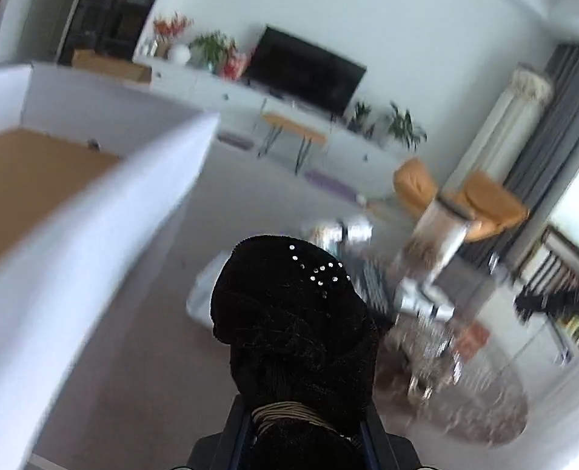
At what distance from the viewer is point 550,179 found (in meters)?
2.326

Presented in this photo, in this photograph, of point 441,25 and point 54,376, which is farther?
point 441,25

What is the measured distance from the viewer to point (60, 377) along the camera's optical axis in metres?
0.180

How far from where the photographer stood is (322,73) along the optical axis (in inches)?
114.35

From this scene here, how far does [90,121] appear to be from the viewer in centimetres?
44.2

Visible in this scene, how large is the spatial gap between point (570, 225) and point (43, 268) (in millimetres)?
3172

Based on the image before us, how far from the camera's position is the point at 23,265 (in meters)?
0.123

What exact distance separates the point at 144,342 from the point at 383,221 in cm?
58.9

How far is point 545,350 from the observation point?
1.897 ft

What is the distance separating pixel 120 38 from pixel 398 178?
2637 millimetres

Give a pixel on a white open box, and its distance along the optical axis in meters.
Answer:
(24, 280), 0.126 meters

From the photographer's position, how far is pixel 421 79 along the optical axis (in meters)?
2.862

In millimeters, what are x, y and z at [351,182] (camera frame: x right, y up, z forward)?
(498, 438, 3017)

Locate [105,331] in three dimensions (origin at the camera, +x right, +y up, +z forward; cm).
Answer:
(-12.7, -6.1, 22.8)

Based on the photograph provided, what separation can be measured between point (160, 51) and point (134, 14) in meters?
0.473

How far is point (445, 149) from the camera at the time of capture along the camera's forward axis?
120.31 inches

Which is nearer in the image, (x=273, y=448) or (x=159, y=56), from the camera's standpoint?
(x=273, y=448)
